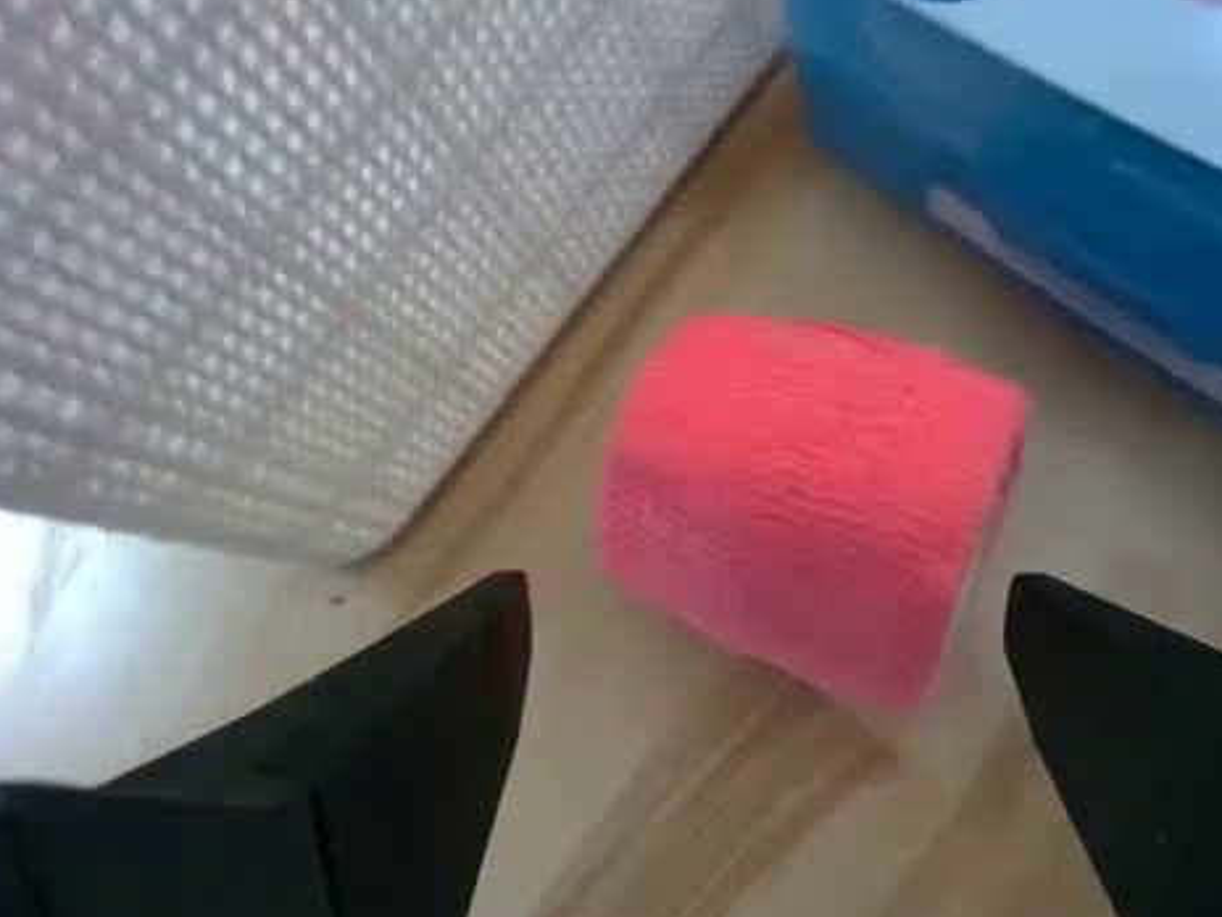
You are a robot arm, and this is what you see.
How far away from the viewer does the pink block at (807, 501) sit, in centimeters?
Approx. 10.7 cm.
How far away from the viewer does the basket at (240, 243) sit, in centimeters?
Approx. 10.7 cm.
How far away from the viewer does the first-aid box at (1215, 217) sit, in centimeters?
Approx. 11.4 cm.
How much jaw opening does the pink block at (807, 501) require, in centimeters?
Approx. 5.1 cm.
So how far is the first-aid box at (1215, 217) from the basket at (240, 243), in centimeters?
Approx. 12.8 cm.
